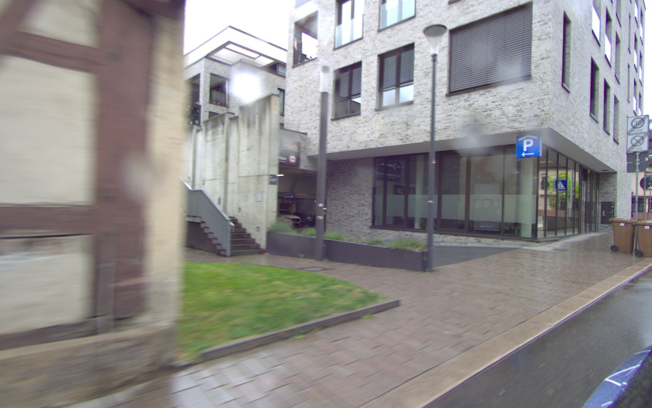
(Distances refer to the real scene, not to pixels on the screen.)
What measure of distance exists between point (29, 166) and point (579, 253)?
1262cm

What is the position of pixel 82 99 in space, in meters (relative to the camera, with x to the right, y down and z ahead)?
(-1.81, -0.75, 2.68)

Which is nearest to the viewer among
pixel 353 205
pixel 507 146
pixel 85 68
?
pixel 85 68

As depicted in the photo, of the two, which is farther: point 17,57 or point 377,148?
point 377,148

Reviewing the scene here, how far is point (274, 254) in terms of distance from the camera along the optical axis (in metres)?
11.3

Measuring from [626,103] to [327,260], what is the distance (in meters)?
22.6

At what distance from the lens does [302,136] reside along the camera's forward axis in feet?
60.5

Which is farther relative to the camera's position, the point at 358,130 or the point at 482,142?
the point at 358,130

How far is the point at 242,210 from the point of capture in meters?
13.5

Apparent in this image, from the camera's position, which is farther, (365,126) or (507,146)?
(365,126)

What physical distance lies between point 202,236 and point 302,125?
842 cm

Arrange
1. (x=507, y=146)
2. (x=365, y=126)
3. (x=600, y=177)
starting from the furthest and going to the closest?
(x=600, y=177), (x=365, y=126), (x=507, y=146)

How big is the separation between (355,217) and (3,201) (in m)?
16.9

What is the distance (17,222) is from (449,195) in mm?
25240

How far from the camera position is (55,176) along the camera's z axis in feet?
8.54

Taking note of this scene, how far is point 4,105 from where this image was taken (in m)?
2.39

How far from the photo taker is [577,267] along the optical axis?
8.42 meters

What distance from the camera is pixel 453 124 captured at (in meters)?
12.9

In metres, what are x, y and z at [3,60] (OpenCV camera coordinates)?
(-2.14, -0.91, 2.39)

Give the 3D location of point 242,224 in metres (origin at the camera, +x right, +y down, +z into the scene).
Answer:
(-3.09, 0.73, 13.37)

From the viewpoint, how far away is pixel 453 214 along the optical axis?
879 inches

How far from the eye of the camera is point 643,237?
1095cm

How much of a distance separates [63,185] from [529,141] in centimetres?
1217
